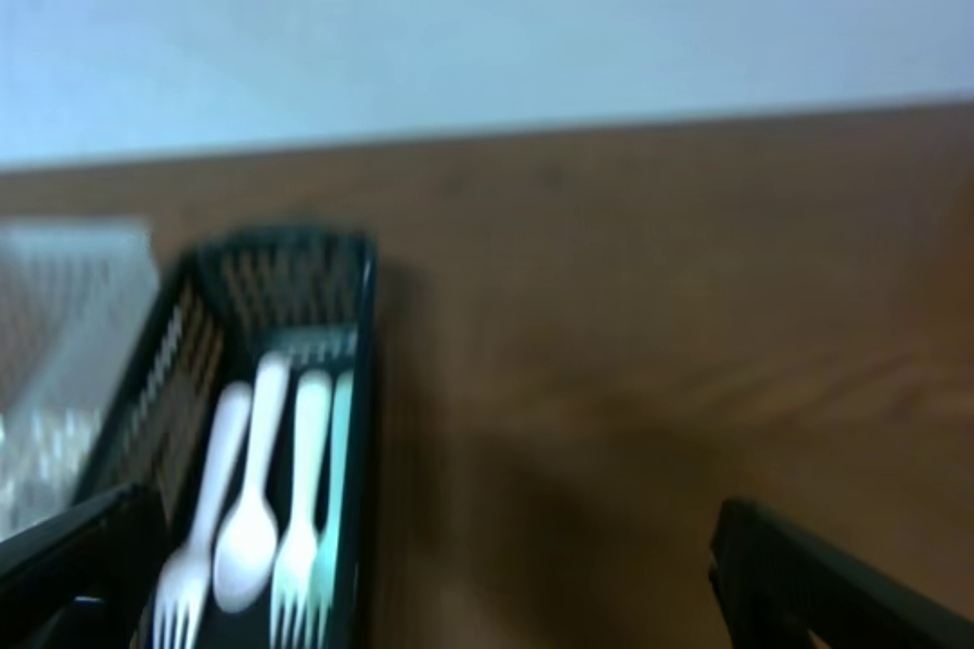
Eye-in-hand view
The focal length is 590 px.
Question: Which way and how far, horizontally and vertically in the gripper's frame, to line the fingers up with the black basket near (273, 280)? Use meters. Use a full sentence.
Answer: To center the black basket near (273, 280) on the tool axis, the gripper moves 0.108 m left and 0.064 m down.

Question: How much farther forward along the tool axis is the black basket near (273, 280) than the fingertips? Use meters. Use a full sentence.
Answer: Moving straight along its axis, the tool tip reaches the level of the black basket near (273, 280) after 0.289 m.

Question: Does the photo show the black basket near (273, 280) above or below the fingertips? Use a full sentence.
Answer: In the photo, the black basket near (273, 280) is above the fingertips.

